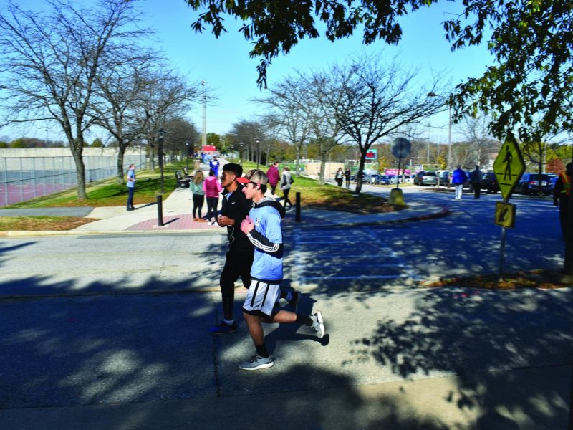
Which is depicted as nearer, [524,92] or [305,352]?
[305,352]

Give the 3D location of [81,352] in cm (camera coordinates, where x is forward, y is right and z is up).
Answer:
(536, -214, -143)

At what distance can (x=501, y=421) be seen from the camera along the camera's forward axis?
3.98m

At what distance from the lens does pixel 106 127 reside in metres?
27.3

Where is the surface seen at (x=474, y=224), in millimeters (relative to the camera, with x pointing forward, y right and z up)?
(15328, 5637, -290)

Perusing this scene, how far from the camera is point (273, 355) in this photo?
5.29 meters

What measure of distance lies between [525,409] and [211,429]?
2.51 meters

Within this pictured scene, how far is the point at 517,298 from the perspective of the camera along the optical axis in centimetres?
721

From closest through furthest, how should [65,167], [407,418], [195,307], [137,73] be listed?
1. [407,418]
2. [195,307]
3. [137,73]
4. [65,167]

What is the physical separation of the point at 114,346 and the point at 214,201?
32.8 feet

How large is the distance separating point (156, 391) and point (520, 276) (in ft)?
20.7

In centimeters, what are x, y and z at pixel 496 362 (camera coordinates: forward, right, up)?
(503, 207, -146)

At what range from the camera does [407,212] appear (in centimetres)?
1861

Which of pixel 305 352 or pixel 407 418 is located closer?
pixel 407 418

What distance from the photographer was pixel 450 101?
8.47 metres

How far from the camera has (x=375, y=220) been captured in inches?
646

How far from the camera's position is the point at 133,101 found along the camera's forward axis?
27238mm

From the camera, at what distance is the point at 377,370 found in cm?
489

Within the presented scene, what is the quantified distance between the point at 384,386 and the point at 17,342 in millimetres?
3967

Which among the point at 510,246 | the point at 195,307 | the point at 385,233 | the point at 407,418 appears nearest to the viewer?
the point at 407,418

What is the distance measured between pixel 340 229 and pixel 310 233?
1.19 metres

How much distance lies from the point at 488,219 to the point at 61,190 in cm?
2656

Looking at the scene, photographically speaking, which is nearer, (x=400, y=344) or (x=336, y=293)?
(x=400, y=344)
